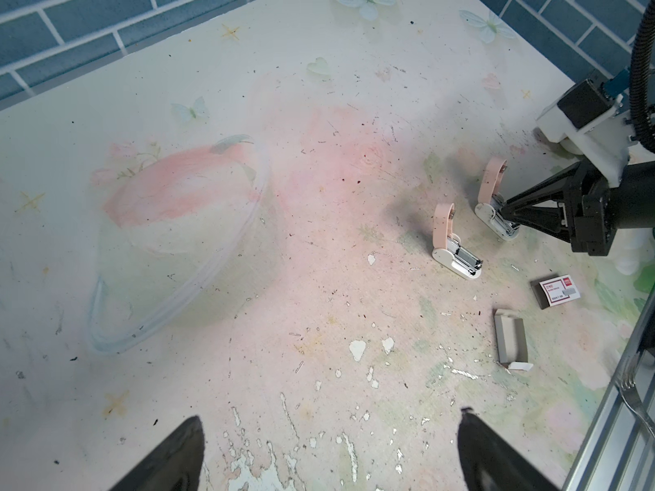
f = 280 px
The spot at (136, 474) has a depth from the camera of 6.5 centimeters.
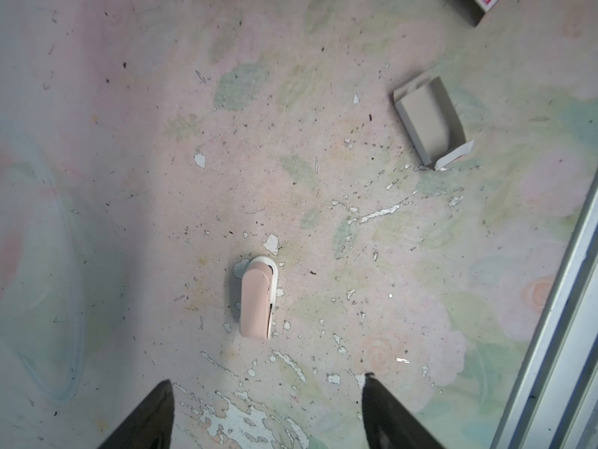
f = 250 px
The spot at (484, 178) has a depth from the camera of 22.2 centimeters.
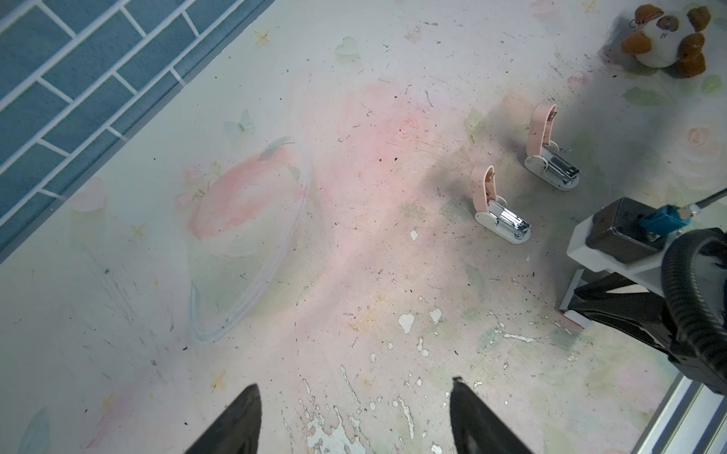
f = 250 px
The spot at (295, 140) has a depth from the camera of 36.0 centimeters.
